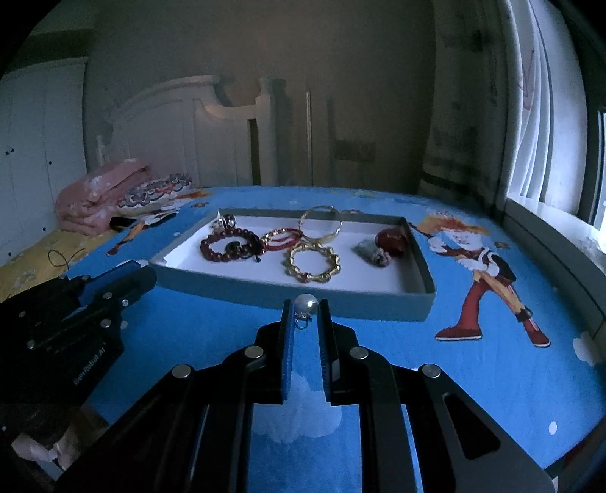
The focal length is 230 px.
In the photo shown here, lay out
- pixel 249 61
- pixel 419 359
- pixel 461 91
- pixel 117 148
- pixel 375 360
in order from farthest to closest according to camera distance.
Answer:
pixel 117 148 > pixel 249 61 > pixel 461 91 > pixel 419 359 > pixel 375 360

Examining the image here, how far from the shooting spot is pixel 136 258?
0.975 feet

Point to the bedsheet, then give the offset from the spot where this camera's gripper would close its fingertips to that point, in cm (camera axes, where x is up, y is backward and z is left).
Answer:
[454, 341], offset (-4.2, -3.3, -12.9)

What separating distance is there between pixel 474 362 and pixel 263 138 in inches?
41.19

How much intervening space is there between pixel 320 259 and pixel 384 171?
822mm

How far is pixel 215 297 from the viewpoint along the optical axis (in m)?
0.220

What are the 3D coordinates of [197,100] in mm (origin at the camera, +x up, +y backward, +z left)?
(759, -912, 542)

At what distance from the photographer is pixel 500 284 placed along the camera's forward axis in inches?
8.59

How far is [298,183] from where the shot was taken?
1.051 meters

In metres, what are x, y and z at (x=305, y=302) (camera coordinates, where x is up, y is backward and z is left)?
(-0.027, -0.121, 0.000)

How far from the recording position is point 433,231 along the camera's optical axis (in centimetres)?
35.0

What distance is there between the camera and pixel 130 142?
107.4cm

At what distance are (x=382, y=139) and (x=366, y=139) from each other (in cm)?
6.9

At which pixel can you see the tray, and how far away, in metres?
[341, 299], 0.188 metres

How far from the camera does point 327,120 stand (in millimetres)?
897

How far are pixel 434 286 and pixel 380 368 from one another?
14.2 centimetres

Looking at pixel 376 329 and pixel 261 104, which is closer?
pixel 376 329

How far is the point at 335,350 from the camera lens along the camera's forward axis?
0.077 meters
